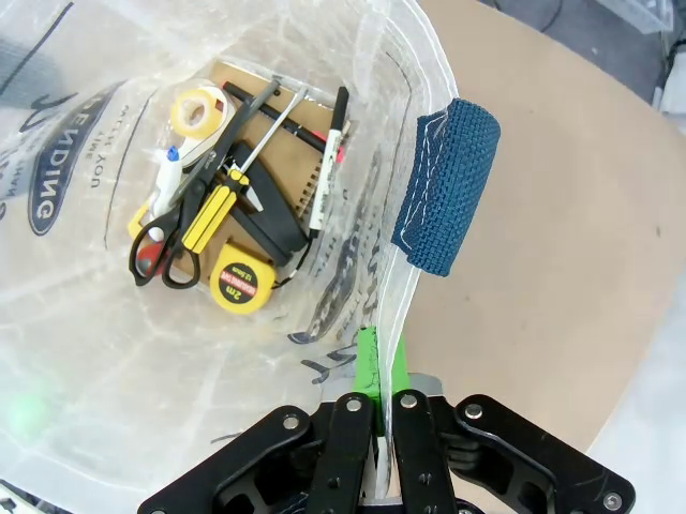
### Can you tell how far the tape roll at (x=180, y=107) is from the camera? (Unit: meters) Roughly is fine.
0.26 meters

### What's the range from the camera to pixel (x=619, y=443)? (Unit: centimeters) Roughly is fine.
37 centimeters

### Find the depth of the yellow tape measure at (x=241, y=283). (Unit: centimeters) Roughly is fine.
29 centimeters

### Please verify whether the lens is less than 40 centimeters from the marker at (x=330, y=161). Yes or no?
Yes

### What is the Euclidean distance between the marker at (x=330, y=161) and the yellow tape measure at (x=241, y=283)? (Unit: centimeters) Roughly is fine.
11 centimeters

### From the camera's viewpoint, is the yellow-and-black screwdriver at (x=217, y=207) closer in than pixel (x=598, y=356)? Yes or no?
Yes

